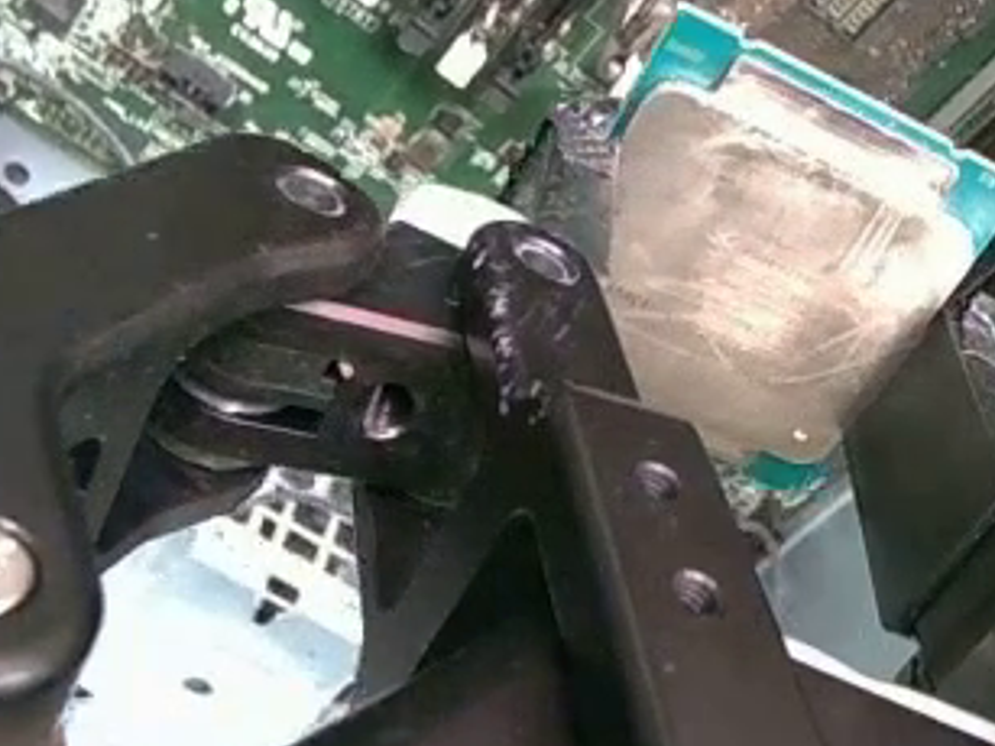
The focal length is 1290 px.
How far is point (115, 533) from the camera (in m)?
0.092
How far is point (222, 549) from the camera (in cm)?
26.0
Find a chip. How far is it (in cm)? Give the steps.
Location: (776, 280)
Opposite edges: (609, 173), (913, 340)
Span in the image = √((913 - 609)² + (340 - 173)²) = 347 px
Physical span ≈ 4.1 cm
Distance = focal length × physical span / span in the image = 1290 × 4.1 / 347 = 15.2 cm
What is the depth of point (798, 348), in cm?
15.1
